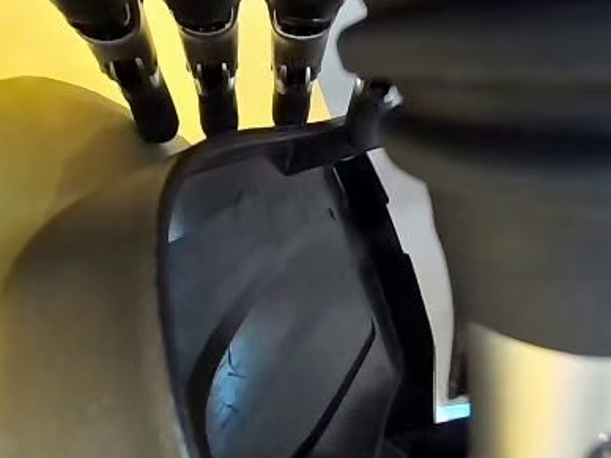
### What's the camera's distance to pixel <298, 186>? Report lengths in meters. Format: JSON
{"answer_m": 0.191}

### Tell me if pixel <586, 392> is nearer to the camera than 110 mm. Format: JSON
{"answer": true}

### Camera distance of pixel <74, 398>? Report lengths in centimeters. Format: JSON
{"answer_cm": 7.4}

